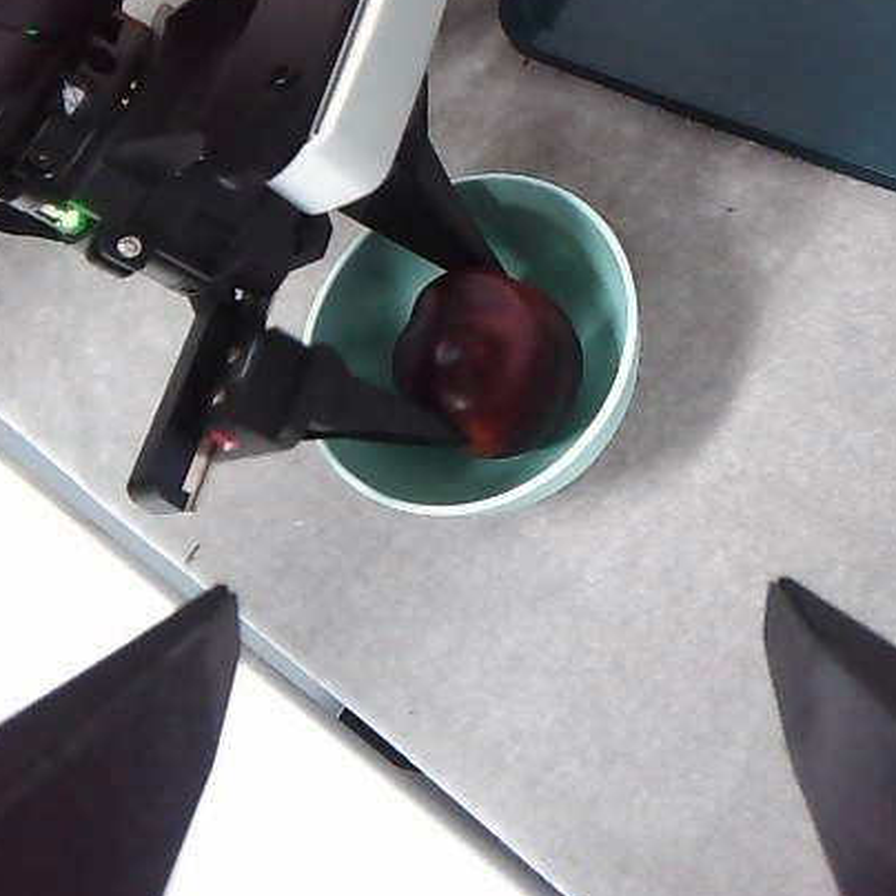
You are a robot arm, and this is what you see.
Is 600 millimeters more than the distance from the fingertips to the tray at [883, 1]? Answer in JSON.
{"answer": true}

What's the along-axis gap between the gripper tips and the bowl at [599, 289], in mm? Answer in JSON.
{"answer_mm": 228}

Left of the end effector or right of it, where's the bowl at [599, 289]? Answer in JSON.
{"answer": "right"}

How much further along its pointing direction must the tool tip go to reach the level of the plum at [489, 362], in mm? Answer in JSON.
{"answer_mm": 194}

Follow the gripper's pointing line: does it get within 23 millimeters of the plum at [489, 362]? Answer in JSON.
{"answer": false}

